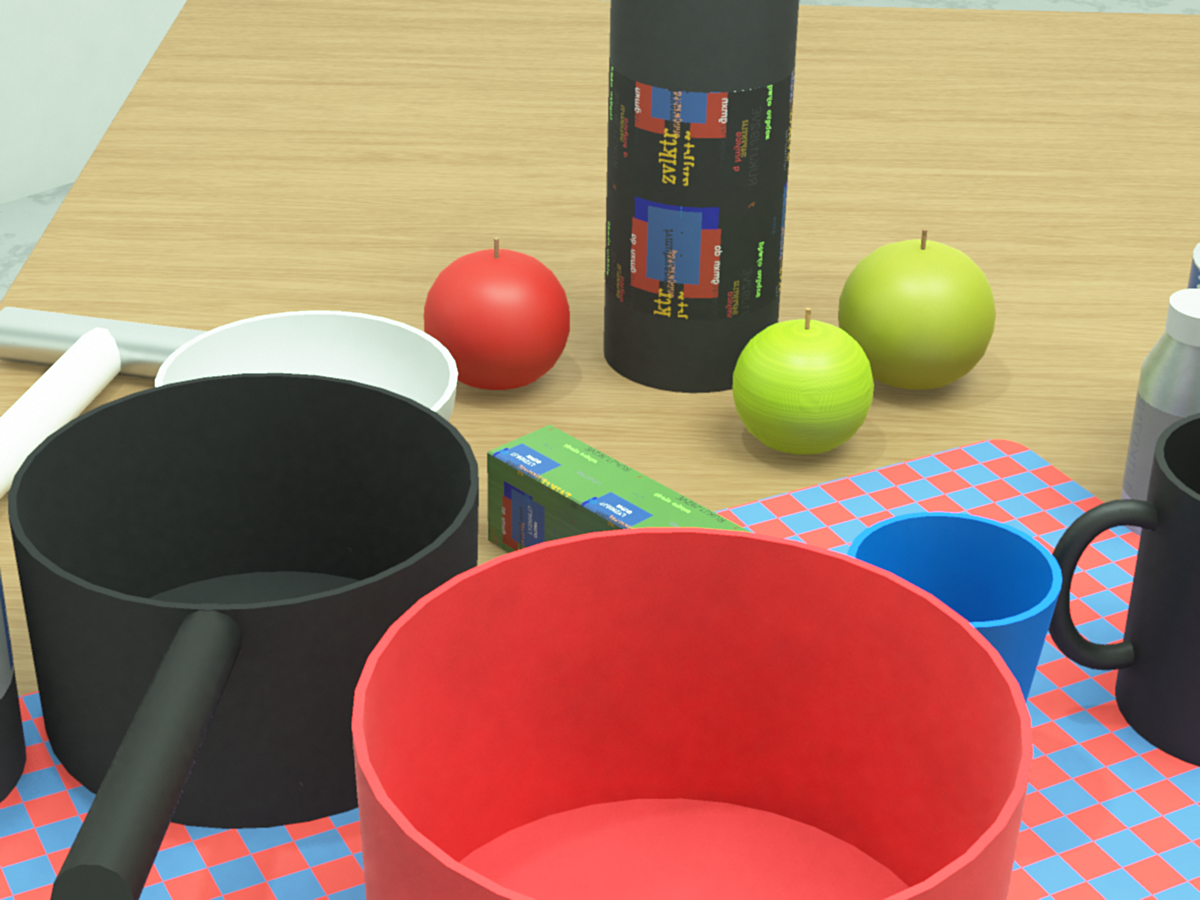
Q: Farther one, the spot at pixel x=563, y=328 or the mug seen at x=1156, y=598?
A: Seen from the camera, of the spot at pixel x=563, y=328 and the mug seen at x=1156, y=598 the further one is the spot at pixel x=563, y=328.
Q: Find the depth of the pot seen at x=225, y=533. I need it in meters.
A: The distance between the lens and the pot seen at x=225, y=533 is 0.882 meters.
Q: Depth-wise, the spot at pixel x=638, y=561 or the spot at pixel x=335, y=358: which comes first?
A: Looking at the spot at pixel x=638, y=561 and the spot at pixel x=335, y=358, the camera sits closer to the spot at pixel x=638, y=561.
